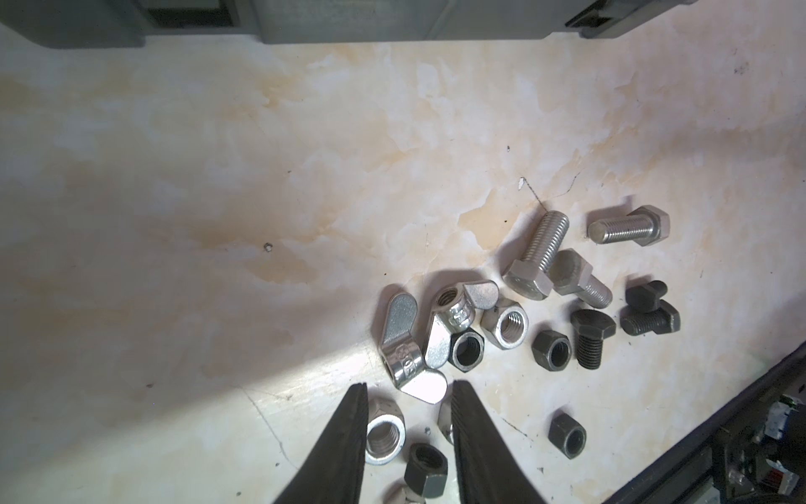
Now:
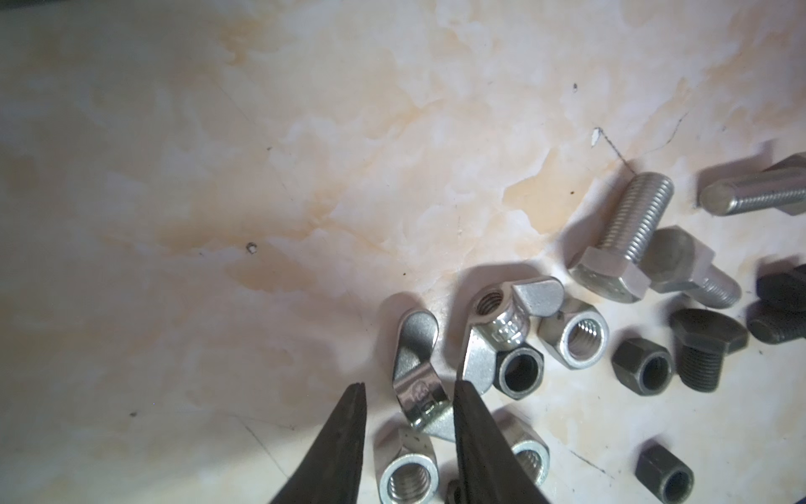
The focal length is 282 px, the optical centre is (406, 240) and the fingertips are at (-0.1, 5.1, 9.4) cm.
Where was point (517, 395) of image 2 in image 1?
[465, 368]
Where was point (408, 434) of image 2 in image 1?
[383, 401]
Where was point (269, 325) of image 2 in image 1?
[276, 310]
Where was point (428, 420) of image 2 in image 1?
[407, 375]
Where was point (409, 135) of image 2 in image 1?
[394, 171]
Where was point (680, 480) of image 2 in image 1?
[577, 437]
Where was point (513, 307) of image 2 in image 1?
[464, 300]
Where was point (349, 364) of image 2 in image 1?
[339, 344]
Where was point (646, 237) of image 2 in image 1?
[552, 254]
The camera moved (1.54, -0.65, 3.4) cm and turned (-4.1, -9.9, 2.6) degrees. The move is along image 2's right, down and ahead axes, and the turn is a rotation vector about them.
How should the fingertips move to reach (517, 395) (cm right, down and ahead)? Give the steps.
Match in image 1: (465, 368)
Lens distortion: small
Corrected for the turn = (465, 368) rotated by (4.1, 9.9, -2.6) degrees = (521, 347)
Disparity in y = 347 - 395 = -48 px
Pixels from centre = 347 - 240 = 107 px
Depth = (focal length * move down - pixels from centre * move ahead) / disparity = (282 * (-0.65) - 107 * 3.4) / (-48) = (-183.3 - 363.8) / (-48) = -547.1 / (-48) = 11.4 cm
Right of the camera ~ 4.5 cm
Down from the camera ~ 5.9 cm
Offset = (right, down, depth) - fingertips = (4.5, 5.9, 11.4) - (-0.1, 5.1, 9.4) = (4.6, 0.8, 2.0) cm
If I closed now, would that point be between the fingertips? maybe
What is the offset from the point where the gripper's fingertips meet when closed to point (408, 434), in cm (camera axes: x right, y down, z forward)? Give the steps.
Match in image 1: (383, 401)
Lens distortion: small
Corrected for the turn = (383, 401) rotated by (4.1, 9.9, -2.6) degrees = (438, 375)
Disparity in y = 375 - 434 = -59 px
Pixels from centre = 375 - 240 = 135 px
Depth = (focal length * move down - pixels from centre * move ahead) / disparity = (282 * (-0.65) - 135 * 3.4) / (-59) = (-183.3 - 459) / (-59) = -642.3 / (-59) = 10.9 cm
Right of the camera ~ 0.1 cm
Down from the camera ~ 7.0 cm
Offset = (right, down, depth) - fingertips = (0.1, 7.0, 10.9) - (-0.1, 5.1, 9.4) = (0.2, 1.9, 1.5) cm
If I closed now, would that point be between the fingertips? no
